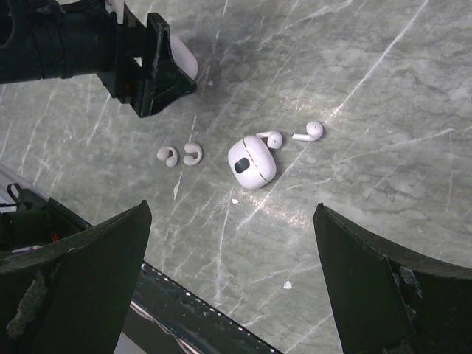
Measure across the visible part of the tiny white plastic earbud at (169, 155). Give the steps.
Physical span ≈ 2.7 cm
Edges: (160, 149), (177, 161)
Apparent span = √((177 - 160)² + (161 - 149)²) = 21 px
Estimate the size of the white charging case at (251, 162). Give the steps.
Physical span ≈ 5.2 cm
Edges: (239, 141), (264, 185)
Apparent span = √((264 - 239)² + (185 - 141)²) = 51 px
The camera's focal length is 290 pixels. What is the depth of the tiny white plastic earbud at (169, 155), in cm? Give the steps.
Depth = focal length · physical span / apparent span = 290 · 2.7 / 21 = 37.3 cm
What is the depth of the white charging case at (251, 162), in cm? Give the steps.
Depth = focal length · physical span / apparent span = 290 · 5.2 / 51 = 29.6 cm
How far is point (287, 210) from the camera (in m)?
0.304
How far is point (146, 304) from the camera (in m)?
0.401
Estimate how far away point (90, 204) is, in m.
0.460
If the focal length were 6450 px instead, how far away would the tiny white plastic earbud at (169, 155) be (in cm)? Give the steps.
Depth = focal length · physical span / apparent span = 6450 · 2.7 / 21 = 829.3 cm
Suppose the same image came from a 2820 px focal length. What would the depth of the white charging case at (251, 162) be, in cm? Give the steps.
Depth = focal length · physical span / apparent span = 2820 · 5.2 / 51 = 287.5 cm
